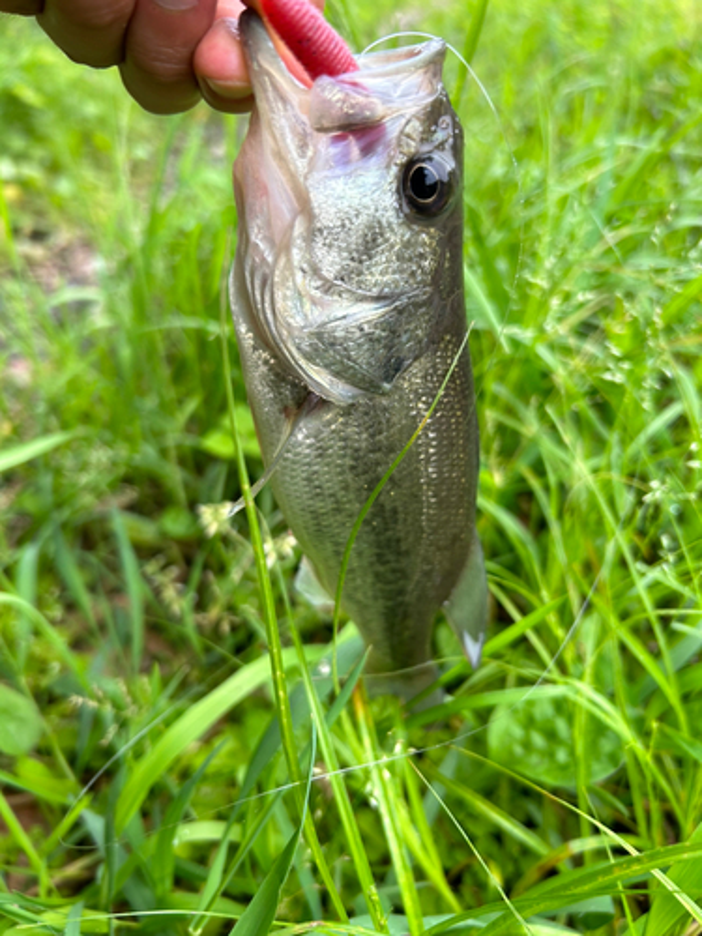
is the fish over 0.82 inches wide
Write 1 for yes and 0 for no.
1
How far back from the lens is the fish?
7.1 inches
